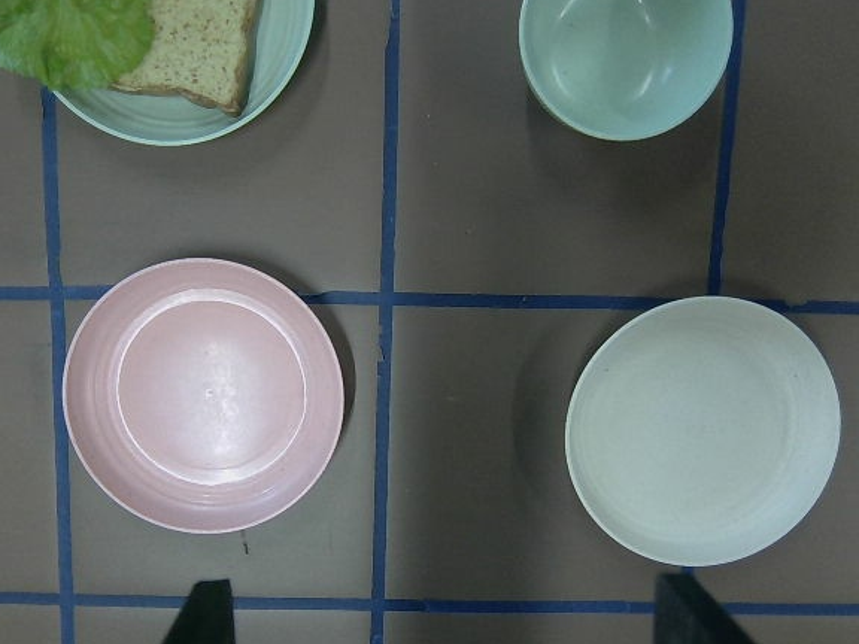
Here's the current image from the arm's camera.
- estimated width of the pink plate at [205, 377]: 20.0 centimetres
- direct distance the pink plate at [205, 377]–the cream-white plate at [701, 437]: 37.4 centimetres
